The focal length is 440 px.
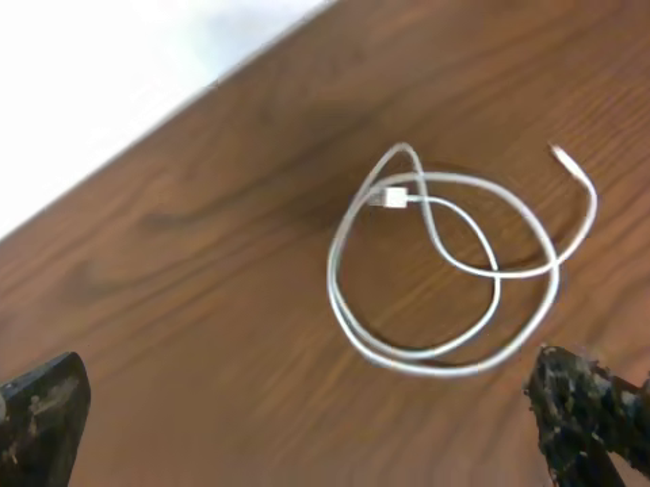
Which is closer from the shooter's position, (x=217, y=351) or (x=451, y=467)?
(x=451, y=467)

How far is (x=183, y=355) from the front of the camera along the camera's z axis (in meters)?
0.287

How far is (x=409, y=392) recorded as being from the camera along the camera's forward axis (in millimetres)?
261

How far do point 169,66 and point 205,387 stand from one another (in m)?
0.232

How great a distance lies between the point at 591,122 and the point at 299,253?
0.212 m

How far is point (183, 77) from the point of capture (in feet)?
1.099

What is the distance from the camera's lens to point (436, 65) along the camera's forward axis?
33.0 cm

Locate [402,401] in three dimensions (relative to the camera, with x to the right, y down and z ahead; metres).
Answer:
(0.045, 0.092, 0.260)

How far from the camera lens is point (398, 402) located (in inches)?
10.26

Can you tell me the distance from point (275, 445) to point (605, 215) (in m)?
0.246

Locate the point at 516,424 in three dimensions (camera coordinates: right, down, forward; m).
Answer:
(0.106, 0.100, 0.249)

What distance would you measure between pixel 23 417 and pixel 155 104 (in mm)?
311

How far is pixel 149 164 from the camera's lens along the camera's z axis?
0.340 metres

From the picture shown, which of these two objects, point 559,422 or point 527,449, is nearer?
point 559,422

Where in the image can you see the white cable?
[396,200]

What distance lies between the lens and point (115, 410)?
0.282 metres

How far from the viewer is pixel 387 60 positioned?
1.107 feet

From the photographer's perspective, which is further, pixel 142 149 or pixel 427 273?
pixel 142 149
